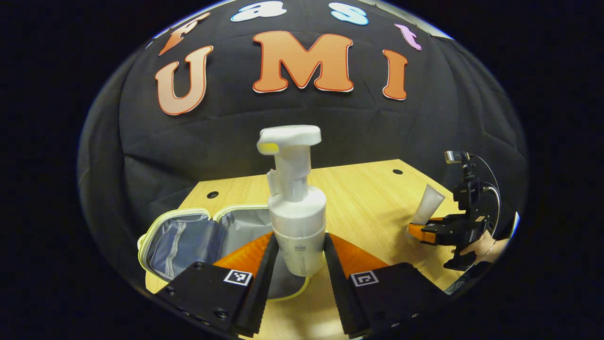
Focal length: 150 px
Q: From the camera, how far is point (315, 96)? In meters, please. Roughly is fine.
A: Close to 0.50 m.
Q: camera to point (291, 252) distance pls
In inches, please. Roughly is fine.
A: I'd estimate 5 in.
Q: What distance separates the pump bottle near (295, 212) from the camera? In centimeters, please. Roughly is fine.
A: I'd say 10 cm.
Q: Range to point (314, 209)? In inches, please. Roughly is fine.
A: Estimated at 4 in.
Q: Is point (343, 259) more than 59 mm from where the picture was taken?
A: Yes.
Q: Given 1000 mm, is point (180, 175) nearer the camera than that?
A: Yes.
